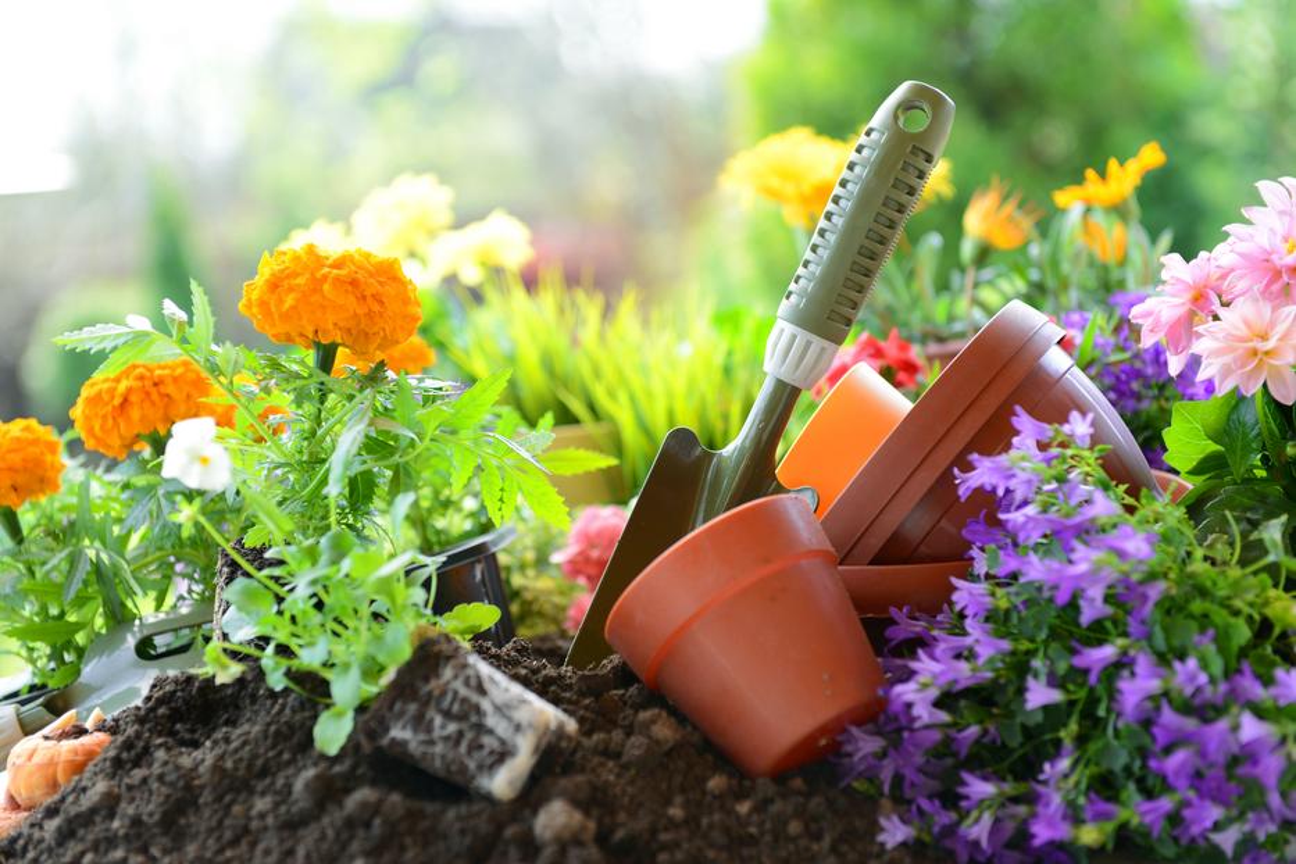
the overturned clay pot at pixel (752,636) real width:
9.9 cm
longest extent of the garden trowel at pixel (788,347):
29.5 cm
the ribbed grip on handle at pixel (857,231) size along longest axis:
14.1 cm
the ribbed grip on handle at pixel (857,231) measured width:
3.4 cm
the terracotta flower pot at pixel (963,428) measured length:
12.6 cm
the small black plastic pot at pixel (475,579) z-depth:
85.4 cm
